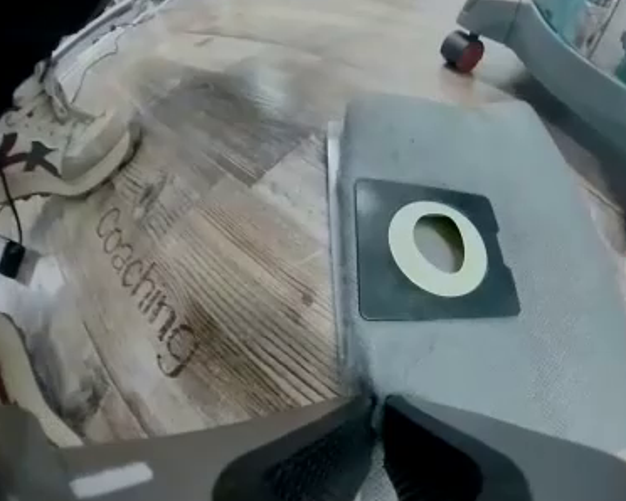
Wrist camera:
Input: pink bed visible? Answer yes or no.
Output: no
